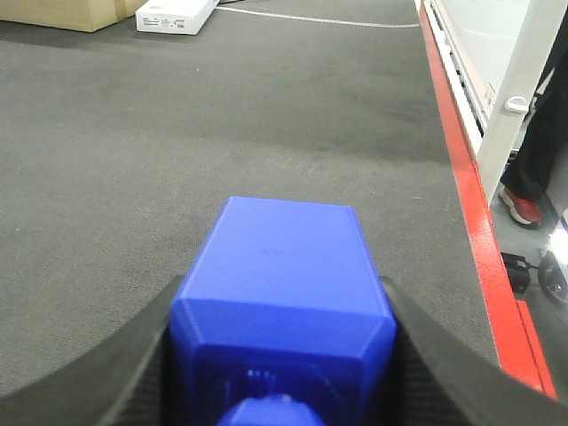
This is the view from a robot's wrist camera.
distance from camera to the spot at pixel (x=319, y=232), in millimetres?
Its depth is about 128 mm.
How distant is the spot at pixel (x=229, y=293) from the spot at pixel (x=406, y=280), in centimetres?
~36 cm
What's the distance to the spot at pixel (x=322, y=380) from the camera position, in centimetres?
Maybe 8 cm.
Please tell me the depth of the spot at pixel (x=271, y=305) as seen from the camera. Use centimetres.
I'd say 9 cm.
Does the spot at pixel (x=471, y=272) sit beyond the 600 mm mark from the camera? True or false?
false
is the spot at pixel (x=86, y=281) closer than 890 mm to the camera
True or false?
true
